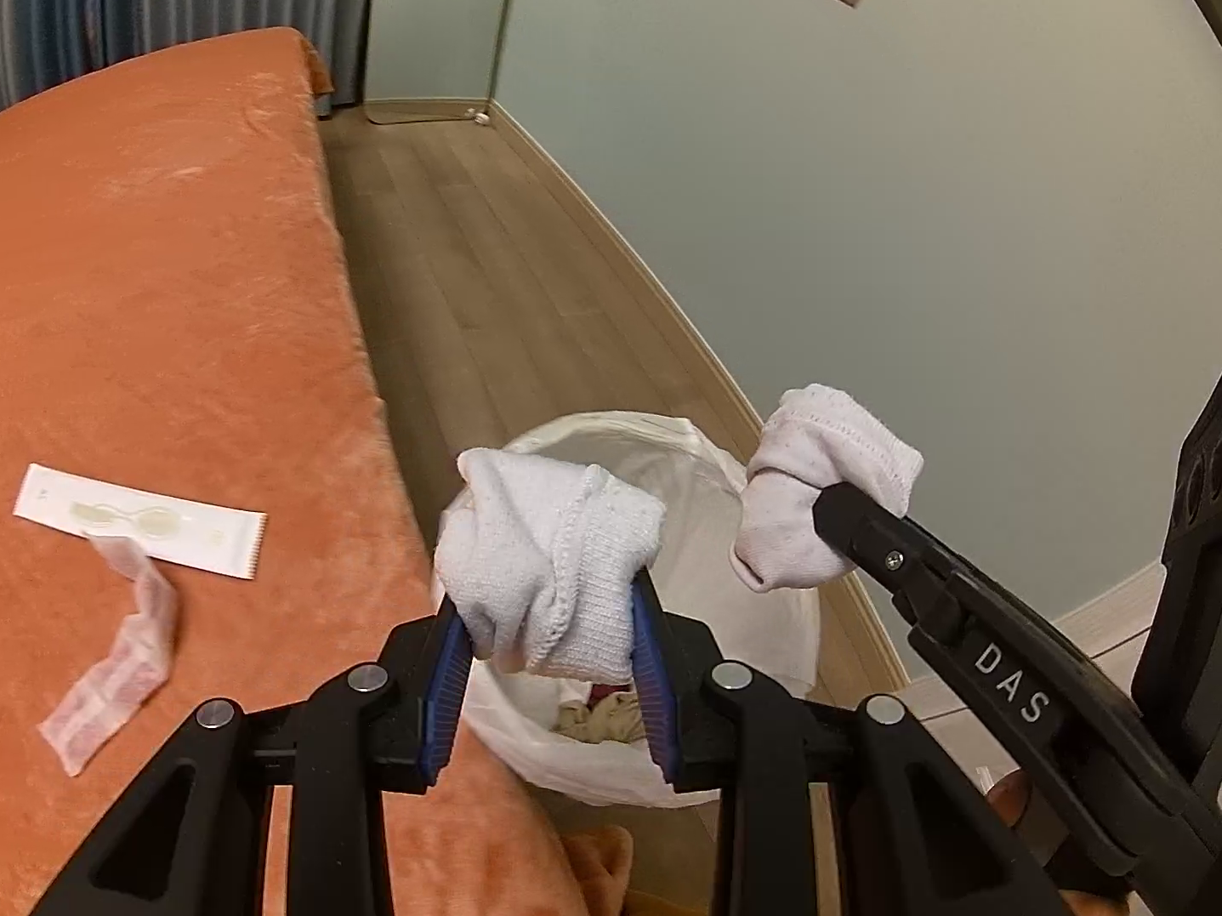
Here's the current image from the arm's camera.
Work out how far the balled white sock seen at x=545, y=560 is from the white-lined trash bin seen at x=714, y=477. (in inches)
11.8 in
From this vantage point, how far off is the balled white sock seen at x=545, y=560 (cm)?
10.4 cm
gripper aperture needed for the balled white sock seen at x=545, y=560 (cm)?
4.2 cm
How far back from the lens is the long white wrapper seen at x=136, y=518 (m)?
0.260 m
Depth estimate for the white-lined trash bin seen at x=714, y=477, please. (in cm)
37.7 cm
